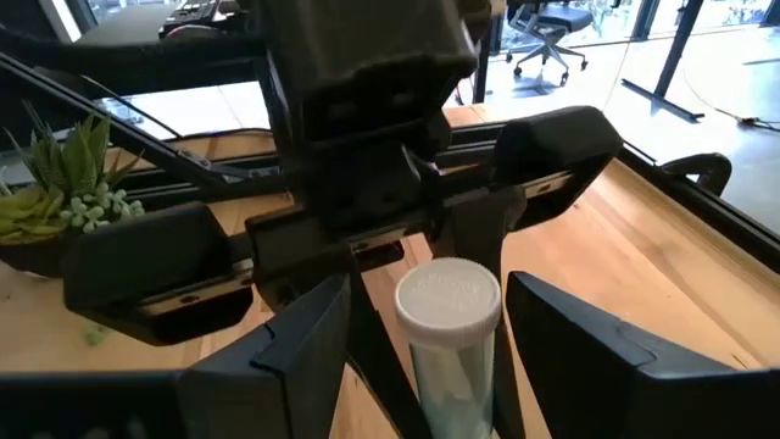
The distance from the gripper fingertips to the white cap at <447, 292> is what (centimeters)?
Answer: 0.9 centimeters
